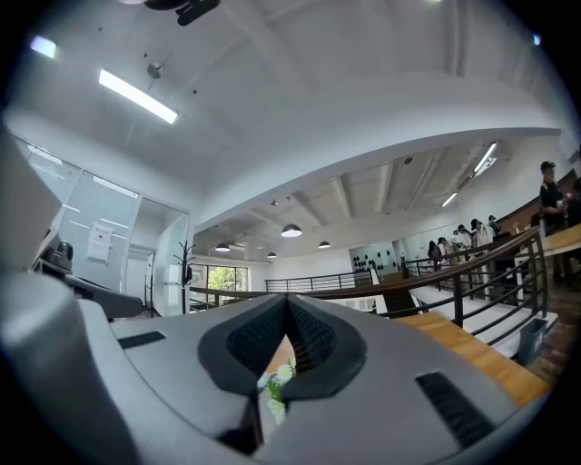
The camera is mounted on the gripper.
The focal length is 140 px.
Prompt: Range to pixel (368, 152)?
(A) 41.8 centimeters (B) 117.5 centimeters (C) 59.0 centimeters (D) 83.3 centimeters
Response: (B)

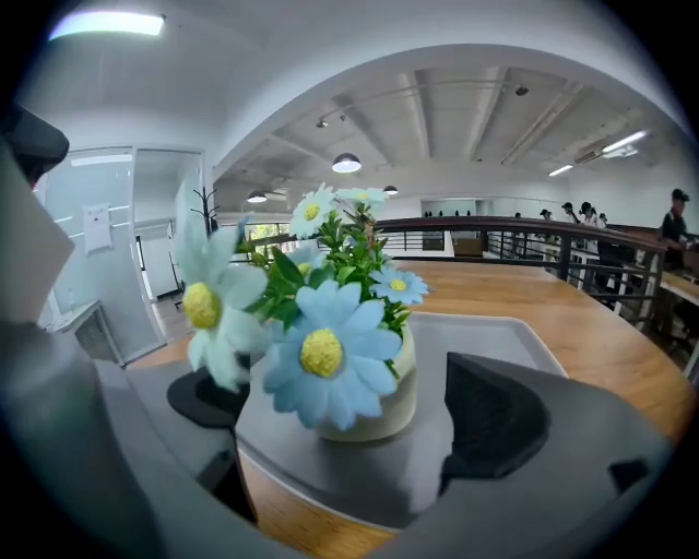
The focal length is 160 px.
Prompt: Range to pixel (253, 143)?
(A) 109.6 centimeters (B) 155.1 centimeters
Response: (B)

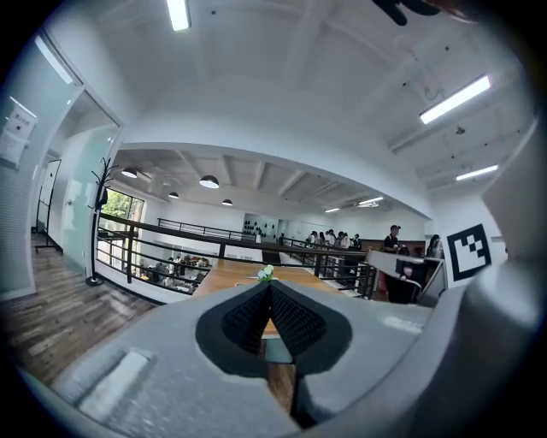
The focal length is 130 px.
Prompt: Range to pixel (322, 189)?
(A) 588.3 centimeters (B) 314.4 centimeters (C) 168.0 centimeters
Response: (A)

